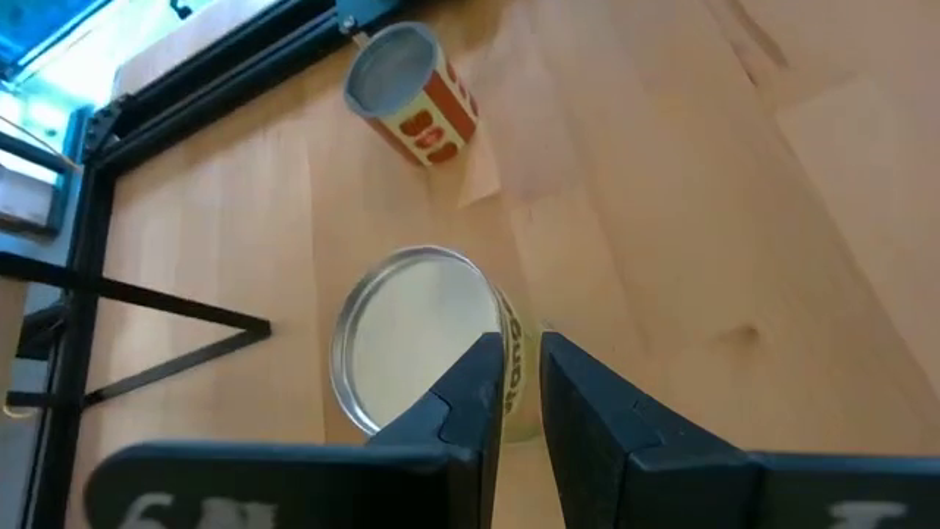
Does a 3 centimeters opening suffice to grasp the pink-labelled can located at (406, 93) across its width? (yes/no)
No
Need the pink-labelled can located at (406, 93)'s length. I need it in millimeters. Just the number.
85
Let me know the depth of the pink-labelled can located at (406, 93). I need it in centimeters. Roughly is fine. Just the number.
27
